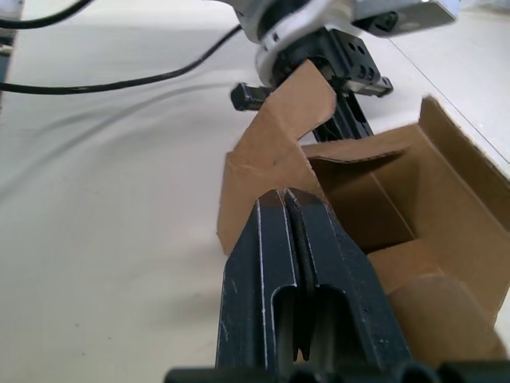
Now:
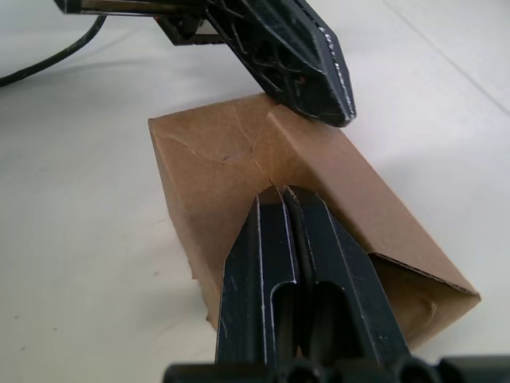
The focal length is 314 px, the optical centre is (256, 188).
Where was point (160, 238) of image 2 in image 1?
[201, 259]
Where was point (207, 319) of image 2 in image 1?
hidden
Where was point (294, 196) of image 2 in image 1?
on the gripper
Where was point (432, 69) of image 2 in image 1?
hidden
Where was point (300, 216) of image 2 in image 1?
on the gripper
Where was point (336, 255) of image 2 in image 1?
on the gripper
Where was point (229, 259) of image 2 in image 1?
on the gripper
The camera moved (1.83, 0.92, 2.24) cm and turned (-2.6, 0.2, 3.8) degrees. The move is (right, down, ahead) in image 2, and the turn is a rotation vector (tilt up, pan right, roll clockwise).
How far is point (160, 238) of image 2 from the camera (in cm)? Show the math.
Match in image 1: (201, 259)
Lens distortion: small
Corrected for the turn = (201, 259) rotated by (2.6, -0.2, -3.8) degrees = (205, 248)
Parallax in x = 205 - 160 = 45 px
Pixels from centre = 205 - 256 = -51 px
Depth = (focal length * move right - pixels from centre * move ahead) / parallax = (314 * 1.83 - (-51) * 2.24) / 45 = (574.62 - (-114.24)) / 45 = 688.86 / 45 = 15.3 cm
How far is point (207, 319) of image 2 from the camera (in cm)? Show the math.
Match in image 1: hidden, so can't triangulate
Estimated depth ~ 13.3 cm
